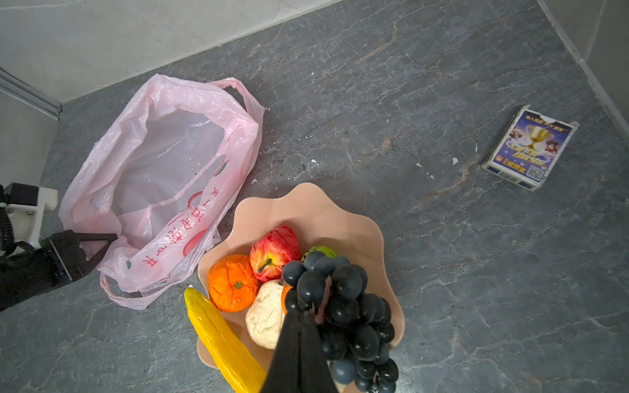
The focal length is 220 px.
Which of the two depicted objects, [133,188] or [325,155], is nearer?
[325,155]

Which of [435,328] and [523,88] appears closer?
[435,328]

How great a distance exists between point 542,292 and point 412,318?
0.471 feet

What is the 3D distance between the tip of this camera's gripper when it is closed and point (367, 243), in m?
0.191

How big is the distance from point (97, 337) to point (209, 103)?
42.9 cm

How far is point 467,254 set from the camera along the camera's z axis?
28.0cm

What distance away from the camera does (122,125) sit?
1.090 ft

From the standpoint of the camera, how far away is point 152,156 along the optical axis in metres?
0.459

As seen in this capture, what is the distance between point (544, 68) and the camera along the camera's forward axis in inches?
12.58

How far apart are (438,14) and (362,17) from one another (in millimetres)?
135

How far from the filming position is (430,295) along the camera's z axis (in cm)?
27.7

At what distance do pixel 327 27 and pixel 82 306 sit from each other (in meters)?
0.705

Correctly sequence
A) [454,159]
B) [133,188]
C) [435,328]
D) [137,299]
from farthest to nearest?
[133,188], [137,299], [454,159], [435,328]

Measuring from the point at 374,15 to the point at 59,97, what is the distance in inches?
35.23

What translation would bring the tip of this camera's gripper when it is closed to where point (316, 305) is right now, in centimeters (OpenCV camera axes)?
(0.9, 0.0, 1.4)

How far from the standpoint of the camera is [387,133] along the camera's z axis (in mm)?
356

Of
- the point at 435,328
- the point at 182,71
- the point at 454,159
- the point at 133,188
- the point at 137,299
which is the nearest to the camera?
the point at 435,328

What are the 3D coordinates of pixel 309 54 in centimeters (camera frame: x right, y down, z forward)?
(1.9, -27.2, 44.8)

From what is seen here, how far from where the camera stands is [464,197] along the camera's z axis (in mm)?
299

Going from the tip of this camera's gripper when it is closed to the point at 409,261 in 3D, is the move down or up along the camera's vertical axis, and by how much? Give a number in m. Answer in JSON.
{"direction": "down", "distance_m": 0.031}

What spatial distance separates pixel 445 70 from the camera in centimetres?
36.1

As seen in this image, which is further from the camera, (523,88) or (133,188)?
(133,188)

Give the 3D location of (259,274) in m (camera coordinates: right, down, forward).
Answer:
(-0.051, 0.090, 0.273)

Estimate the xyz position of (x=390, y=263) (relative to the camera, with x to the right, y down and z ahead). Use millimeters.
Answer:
(123, 85, 300)

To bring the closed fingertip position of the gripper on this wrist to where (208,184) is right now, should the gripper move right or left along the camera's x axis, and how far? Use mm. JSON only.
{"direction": "left", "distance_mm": 135}

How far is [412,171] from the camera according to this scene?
328 mm

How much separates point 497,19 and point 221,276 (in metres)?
0.560
